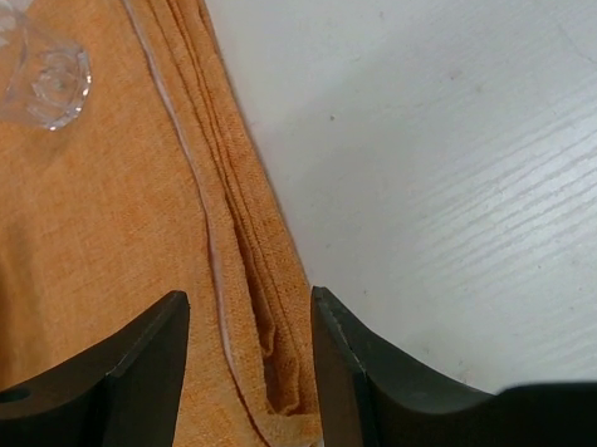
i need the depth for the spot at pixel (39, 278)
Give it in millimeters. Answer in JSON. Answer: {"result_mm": 335}
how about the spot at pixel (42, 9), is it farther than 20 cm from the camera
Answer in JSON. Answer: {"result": true}
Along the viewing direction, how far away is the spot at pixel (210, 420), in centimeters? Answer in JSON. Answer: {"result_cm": 22.1}
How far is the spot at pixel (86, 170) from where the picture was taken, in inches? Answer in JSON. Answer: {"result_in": 12.8}
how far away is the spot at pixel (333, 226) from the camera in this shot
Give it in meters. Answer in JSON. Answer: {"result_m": 0.243}
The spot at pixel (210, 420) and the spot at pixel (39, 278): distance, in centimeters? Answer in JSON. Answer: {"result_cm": 18.9}
